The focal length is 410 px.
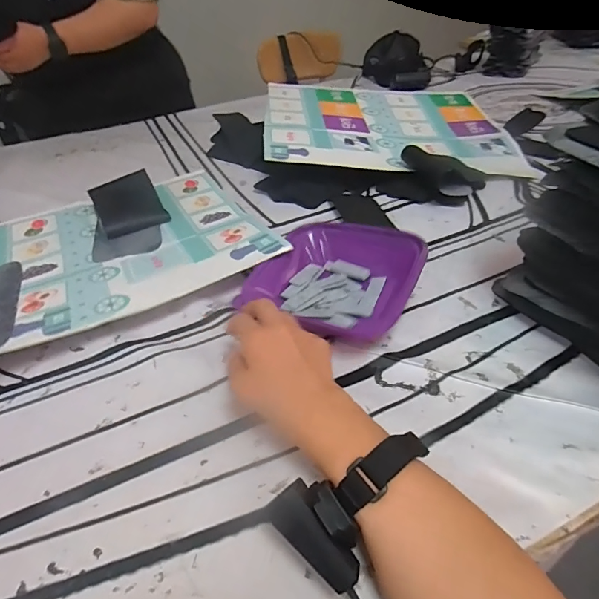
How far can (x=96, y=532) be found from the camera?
0.322 metres

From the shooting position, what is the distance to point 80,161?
916 millimetres

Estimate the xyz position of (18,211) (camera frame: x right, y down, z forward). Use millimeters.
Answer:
(-492, -154, 728)

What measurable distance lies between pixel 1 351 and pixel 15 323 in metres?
0.053

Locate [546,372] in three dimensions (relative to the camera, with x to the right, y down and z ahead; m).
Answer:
(0.237, 0.070, 0.398)

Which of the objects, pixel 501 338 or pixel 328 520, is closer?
pixel 328 520

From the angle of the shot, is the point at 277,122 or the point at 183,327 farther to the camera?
the point at 277,122

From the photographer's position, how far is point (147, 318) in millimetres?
494

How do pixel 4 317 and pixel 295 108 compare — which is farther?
pixel 295 108

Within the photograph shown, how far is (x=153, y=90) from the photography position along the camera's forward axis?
117.0cm

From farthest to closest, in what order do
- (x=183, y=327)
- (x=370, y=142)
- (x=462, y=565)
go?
(x=370, y=142) > (x=183, y=327) > (x=462, y=565)

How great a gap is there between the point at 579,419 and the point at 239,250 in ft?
1.341

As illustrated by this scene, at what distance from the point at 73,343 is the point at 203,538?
0.282 m

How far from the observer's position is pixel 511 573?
23.7 cm

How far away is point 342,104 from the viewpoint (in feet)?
2.826

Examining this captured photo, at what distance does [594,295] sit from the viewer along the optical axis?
0.363 m

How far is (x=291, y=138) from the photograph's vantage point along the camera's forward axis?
0.711 meters

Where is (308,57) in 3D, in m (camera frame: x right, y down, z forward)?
(0.035, -0.943, 1.613)

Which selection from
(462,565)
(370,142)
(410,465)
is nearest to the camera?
(462,565)

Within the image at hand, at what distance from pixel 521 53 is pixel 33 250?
4.051 ft

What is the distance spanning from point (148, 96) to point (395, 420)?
1177mm

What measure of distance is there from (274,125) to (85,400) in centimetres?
55.5

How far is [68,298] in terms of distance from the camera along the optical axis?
20.01 inches
